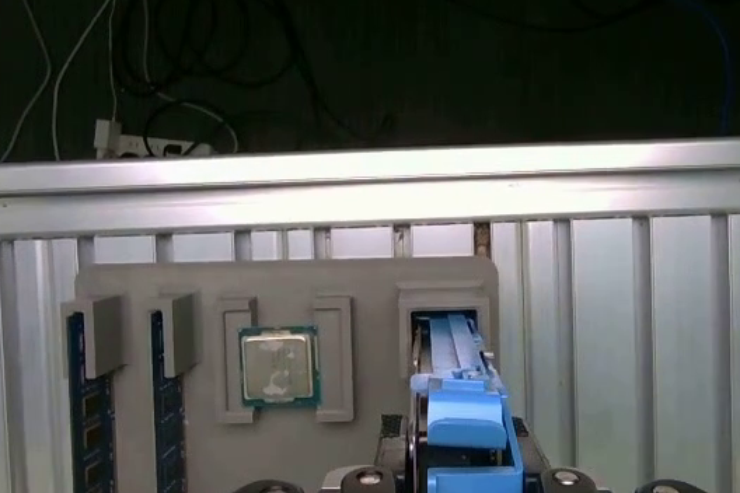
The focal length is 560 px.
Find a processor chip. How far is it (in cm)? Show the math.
Location: (279, 376)
Endpoints: (277, 330), (280, 405)
Size in the image = √((280 − 277)² + (405 − 330)²) = 75 px
True size ≈ 3.6 cm
Depth = focal length × true size ÷ size in the image = 560 × 3.6 ÷ 75 = 26.9 cm
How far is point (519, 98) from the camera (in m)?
1.10
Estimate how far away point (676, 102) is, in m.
1.11
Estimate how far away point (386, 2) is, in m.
1.10
